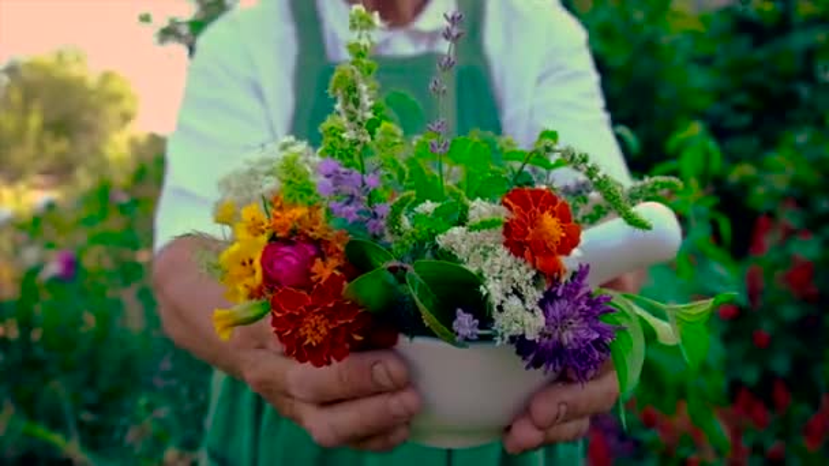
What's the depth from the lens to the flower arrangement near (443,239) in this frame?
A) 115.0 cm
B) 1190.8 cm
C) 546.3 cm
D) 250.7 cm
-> A
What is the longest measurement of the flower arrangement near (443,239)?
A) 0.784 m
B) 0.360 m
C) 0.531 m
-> B
